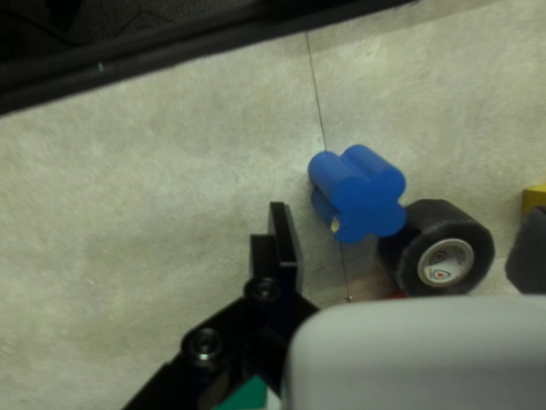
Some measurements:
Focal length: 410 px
**Question:** What's the camera depth reading for the black tape roll at pixel (445,250)?
(A) 9 inches (B) 35 inches (C) 18 inches
**Answer:** A

**Question:** The blue lobed block at pixel (362,197) less wide than 5 inches?
(A) Yes (B) No
**Answer:** A

**Question:** What distance is the blue lobed block at pixel (362,197) from the camera at?
(A) 4 inches (B) 2 inches (C) 16 inches (D) 8 inches
**Answer:** D

